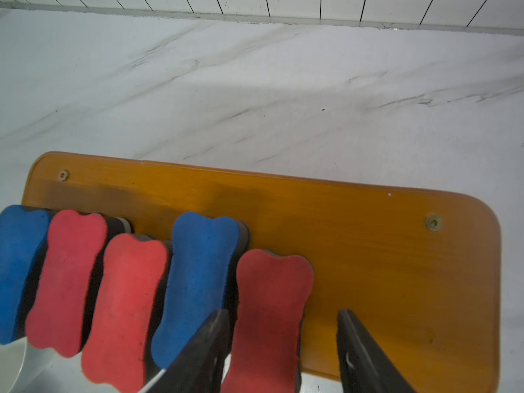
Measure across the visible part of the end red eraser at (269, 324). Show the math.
True size: about 2.9 cm
Endpoints: (236, 320), (300, 328)
Size in pixels = sqrt((300 - 236)^2 + (328 - 320)^2) = 64 px
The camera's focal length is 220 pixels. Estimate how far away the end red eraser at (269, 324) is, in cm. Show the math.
Depth = focal length * true size / size in pixels = 220 * 2.9 / 64 = 10.0 cm
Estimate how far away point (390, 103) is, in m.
0.279
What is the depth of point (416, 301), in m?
0.113
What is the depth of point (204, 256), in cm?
11.2
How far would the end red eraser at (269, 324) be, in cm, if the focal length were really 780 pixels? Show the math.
Depth = focal length * true size / size in pixels = 780 * 2.9 / 64 = 35.3 cm
